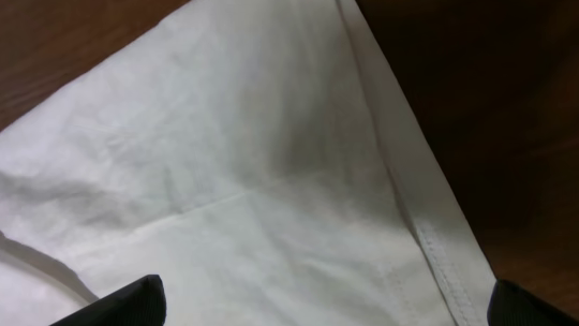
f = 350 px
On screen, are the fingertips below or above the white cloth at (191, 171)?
below
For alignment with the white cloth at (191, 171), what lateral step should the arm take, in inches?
2.7 inches left
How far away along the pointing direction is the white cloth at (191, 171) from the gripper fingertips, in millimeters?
86 millimeters
